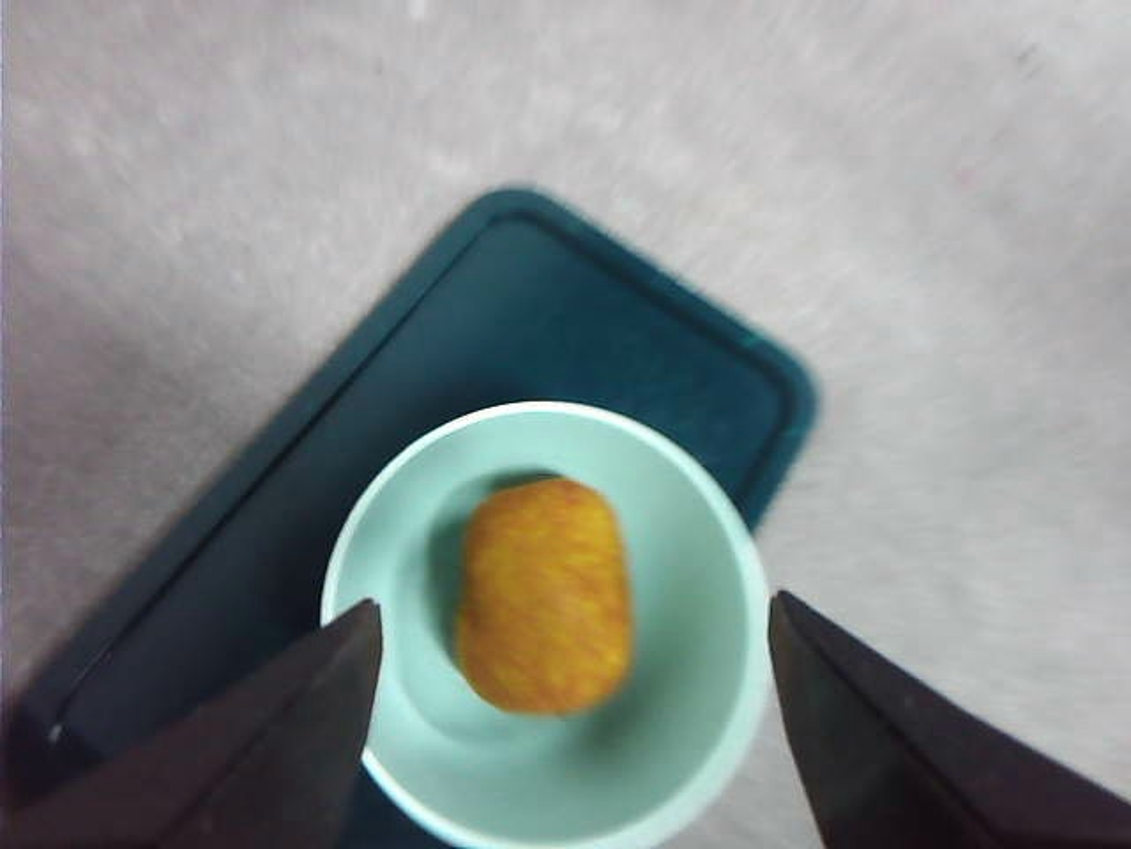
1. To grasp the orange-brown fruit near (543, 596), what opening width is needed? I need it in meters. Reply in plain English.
A gripper closing on the orange-brown fruit near (543, 596) needs an opening of about 0.052 m.
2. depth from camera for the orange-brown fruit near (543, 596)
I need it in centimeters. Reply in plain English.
The orange-brown fruit near (543, 596) is at a depth of 23.1 cm.
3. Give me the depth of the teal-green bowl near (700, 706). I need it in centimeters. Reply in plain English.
The teal-green bowl near (700, 706) sits 23.1 cm from the camera.
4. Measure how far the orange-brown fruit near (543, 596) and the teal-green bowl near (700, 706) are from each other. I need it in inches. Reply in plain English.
The distance separating the orange-brown fruit near (543, 596) and the teal-green bowl near (700, 706) is roughly 2.2 in.
